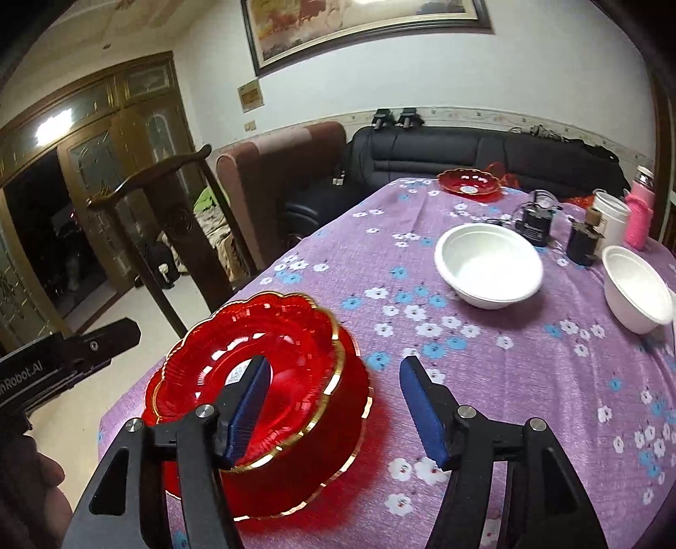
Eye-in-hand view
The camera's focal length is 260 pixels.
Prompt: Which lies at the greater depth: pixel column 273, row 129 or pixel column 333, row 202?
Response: That's pixel column 273, row 129.

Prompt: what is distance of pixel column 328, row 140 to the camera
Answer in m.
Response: Maybe 1.55 m.

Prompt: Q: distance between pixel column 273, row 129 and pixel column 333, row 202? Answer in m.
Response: approx 1.29 m

